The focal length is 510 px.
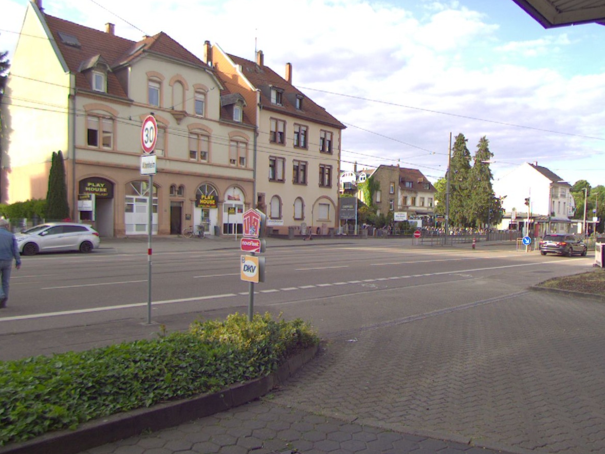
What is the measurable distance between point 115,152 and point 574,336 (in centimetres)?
3342

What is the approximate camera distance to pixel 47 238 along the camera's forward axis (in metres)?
24.9

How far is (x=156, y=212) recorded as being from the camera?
3821 cm

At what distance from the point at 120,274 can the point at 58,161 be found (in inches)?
834

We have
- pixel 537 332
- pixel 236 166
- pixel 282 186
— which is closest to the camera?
pixel 537 332

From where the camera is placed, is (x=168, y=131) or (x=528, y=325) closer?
(x=528, y=325)

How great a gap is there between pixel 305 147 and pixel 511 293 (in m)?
38.9

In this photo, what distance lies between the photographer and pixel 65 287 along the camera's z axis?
12.2m

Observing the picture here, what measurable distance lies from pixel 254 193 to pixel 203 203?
5.52 m

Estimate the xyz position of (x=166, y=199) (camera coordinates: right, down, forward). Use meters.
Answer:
(-10.24, -1.95, 38.66)

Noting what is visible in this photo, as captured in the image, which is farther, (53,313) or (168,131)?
(168,131)

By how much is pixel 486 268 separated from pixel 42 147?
30116mm

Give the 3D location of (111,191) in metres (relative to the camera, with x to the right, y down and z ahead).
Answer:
(-13.22, -2.37, 35.59)

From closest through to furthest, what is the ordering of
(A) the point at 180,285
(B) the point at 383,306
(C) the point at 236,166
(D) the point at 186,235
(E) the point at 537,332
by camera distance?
(E) the point at 537,332
(B) the point at 383,306
(A) the point at 180,285
(D) the point at 186,235
(C) the point at 236,166

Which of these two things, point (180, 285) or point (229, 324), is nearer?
point (229, 324)

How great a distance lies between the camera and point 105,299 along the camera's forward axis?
1081cm

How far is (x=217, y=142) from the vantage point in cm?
4210

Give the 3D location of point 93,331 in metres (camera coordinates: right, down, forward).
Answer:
(-3.07, 1.49, 7.51)

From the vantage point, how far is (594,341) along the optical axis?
7035mm

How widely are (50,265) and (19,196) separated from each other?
24825mm

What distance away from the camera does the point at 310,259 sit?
21202 mm

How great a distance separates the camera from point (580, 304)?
10396 millimetres

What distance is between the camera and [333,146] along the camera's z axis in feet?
175
